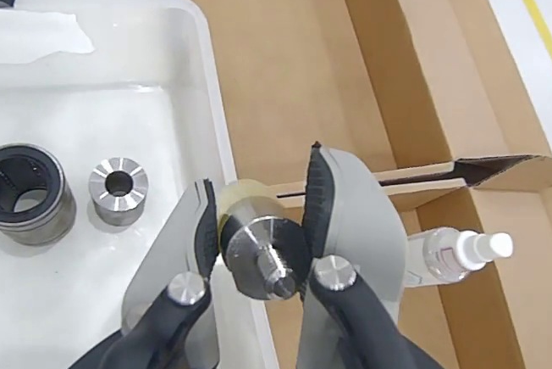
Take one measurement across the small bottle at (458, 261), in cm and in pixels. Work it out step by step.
Real size ≈ 3.7 cm
Opposite edges: (455, 229), (461, 281)
Apparent size = √((461 − 455)² + (281 − 229)²) = 52 px
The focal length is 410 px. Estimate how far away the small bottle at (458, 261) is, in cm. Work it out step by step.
Distance = focal length × real size / apparent size = 410 × 3.7 / 52 = 29.2 cm
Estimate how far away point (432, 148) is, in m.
0.37
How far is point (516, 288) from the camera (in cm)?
34.5
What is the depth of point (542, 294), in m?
0.38
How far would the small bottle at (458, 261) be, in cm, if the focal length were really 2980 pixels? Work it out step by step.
Distance = focal length × real size / apparent size = 2980 × 3.7 / 52 = 212.0 cm
